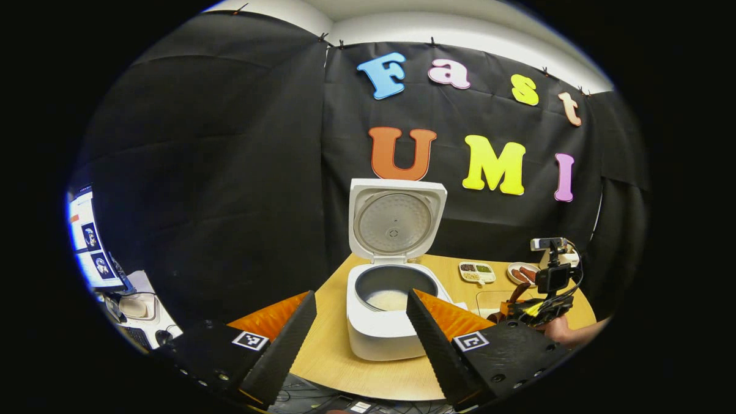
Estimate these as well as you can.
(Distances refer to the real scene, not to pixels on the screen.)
est. distance the spot at pixel (x=436, y=200) to the spot at pixel (x=334, y=353)	443 mm
the spot at pixel (x=514, y=111) depth (from camera)	651 mm
Euclidean distance the spot at pixel (x=241, y=194) to the spot at pixel (x=289, y=152)	282 mm
viewer distance to the spot at pixel (x=460, y=142)	765 mm
range the spot at pixel (x=514, y=111) to the spot at pixel (x=460, y=142)	394 mm
the spot at pixel (x=289, y=152) distance to camera	739 mm
farther of the spot at pixel (x=241, y=194) and the spot at pixel (x=421, y=87)	The spot at pixel (x=421, y=87)
estimated depth of the spot at pixel (x=334, y=353)	288 mm
